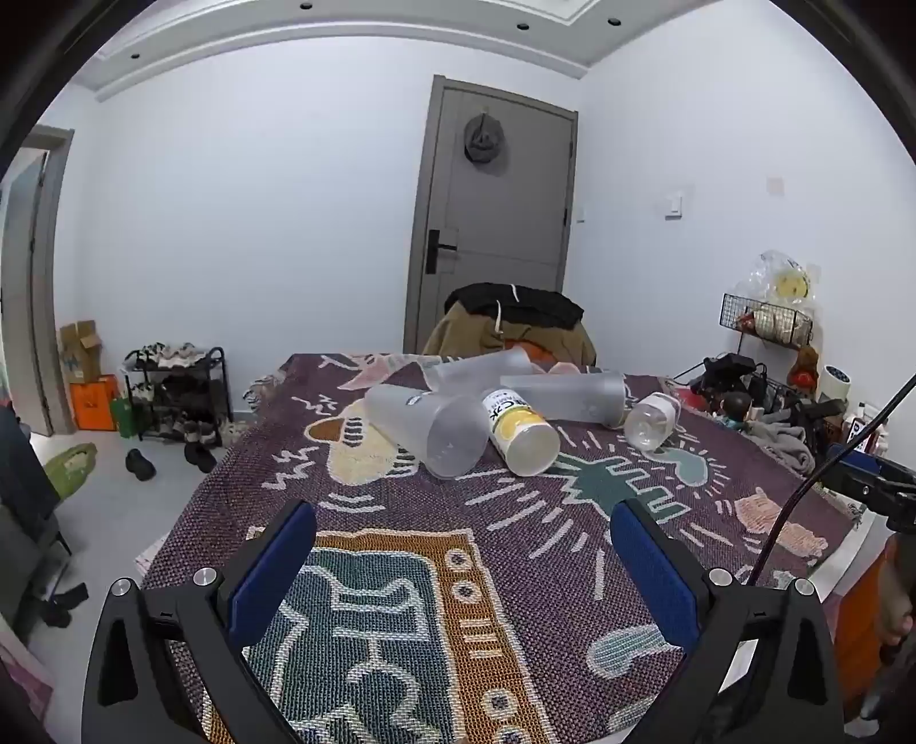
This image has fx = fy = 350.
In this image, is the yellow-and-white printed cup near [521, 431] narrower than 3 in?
Yes.
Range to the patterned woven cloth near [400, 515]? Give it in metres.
0.284 m.
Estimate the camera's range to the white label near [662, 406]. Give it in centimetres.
44.0 cm.
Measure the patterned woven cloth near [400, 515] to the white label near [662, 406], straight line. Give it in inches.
15.0 in.
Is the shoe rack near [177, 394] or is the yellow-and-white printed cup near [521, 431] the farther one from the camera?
The shoe rack.
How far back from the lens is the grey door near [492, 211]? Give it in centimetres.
167.9 cm.
